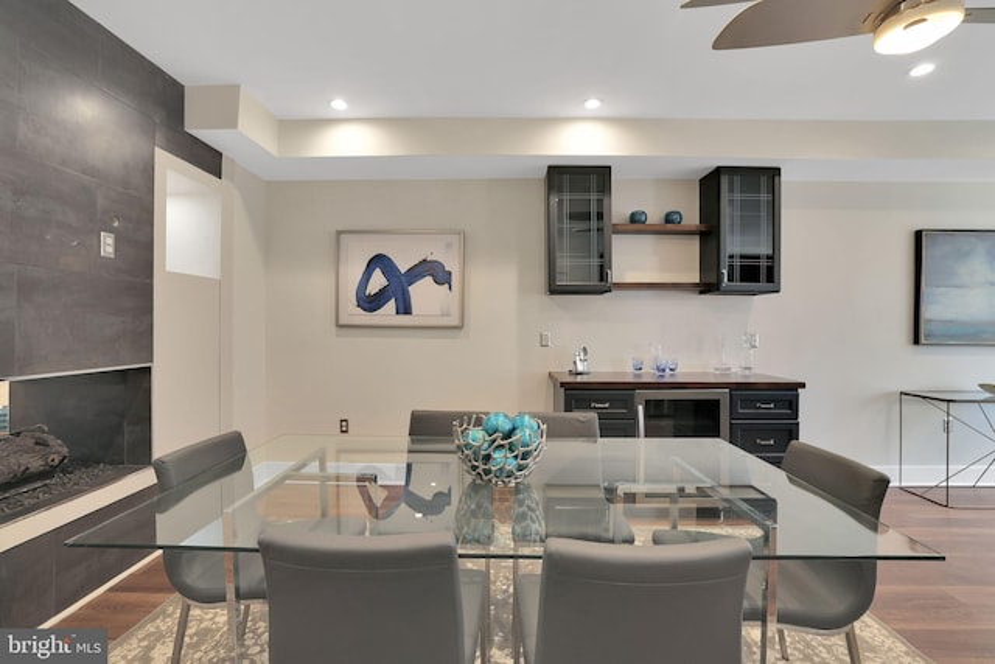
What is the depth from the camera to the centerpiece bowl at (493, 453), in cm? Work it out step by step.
Opposite edges: (453, 441), (546, 441)
Real size across the line of sight: about 30.1 cm
Size in the image = 546 - 453 = 93 px
Focal length: about 540 px
Depth = focal length * real size / size in the image = 540 * 30.1 / 93 = 174.8 cm
